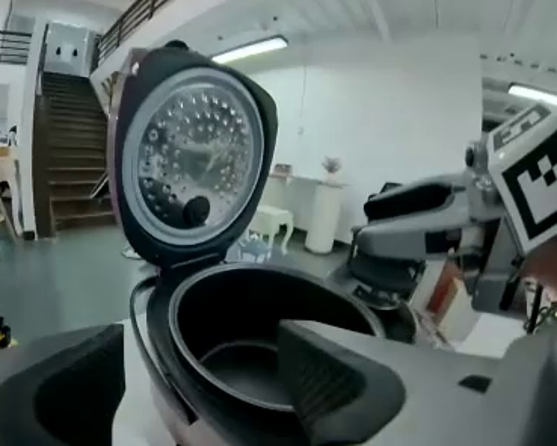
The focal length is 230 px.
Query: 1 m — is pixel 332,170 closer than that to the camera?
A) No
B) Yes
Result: A
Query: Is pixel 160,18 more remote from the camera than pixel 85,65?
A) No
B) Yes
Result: A
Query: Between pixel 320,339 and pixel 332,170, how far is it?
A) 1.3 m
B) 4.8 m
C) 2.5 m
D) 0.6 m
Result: C
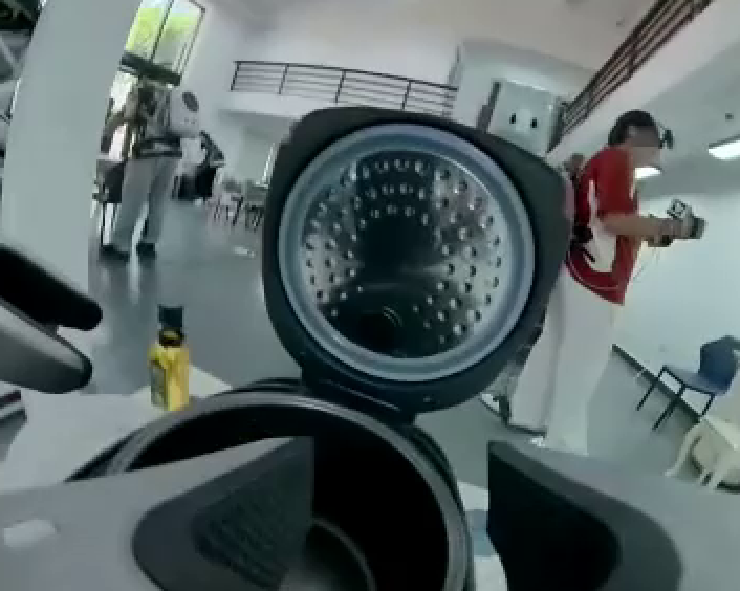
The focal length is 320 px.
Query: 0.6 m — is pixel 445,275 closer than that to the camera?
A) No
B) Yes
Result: B
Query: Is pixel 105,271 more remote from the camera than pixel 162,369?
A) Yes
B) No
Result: A
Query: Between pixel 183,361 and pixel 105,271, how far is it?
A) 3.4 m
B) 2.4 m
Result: B
